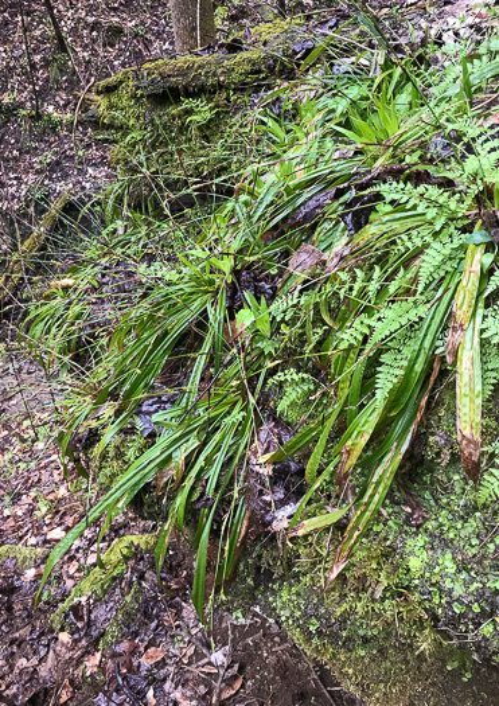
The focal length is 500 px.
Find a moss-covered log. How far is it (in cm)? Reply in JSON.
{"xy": [215, 66], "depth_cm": 136.6}
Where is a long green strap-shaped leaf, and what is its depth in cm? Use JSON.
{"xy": [382, 478], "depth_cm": 64.1}
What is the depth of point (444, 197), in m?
0.64
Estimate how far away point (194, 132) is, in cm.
139.2
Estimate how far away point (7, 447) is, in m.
1.70
